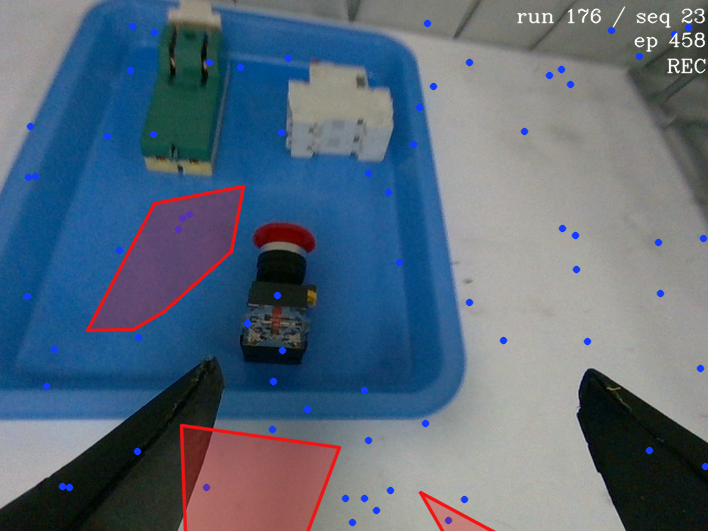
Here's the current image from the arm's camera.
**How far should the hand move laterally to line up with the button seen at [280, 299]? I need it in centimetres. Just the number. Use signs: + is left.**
+4.8

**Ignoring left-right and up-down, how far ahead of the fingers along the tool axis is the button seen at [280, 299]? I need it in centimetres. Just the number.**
12.3

